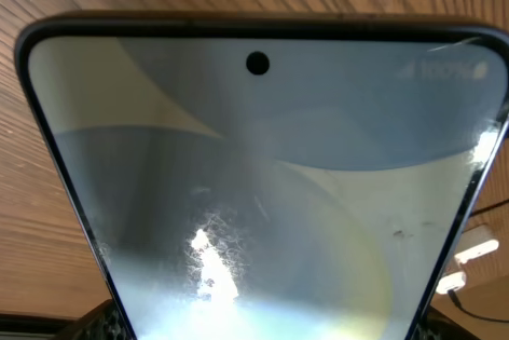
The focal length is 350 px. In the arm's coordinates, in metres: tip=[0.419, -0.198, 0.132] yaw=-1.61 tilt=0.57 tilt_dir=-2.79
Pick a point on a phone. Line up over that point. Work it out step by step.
Phone: at (273, 145)
Where the gripper would land: (269, 319)
Error right in the image: about 0.004 m
Error up in the image: about 0.052 m
Image right, in the arm's axes = (cos(yaw), sin(yaw)) = (cos(-1.61), sin(-1.61)) = (-0.039, -0.999)
Image up, in the arm's axes = (-sin(yaw), cos(yaw)) = (0.999, -0.039)
Move = error right * image right + error up * image up = 0.004 * (-0.039, -0.999) + 0.052 * (0.999, -0.039) = (0.052, -0.006) m
New position = tip + move = (0.419, -0.198) + (0.052, -0.006) = (0.471, -0.204) m
Length of the move = sqrt(0.052^2 + (-0.006)^2) = 0.052 m
Lined up already (within 0.02 m)? 0.052 >= 0.02, so no
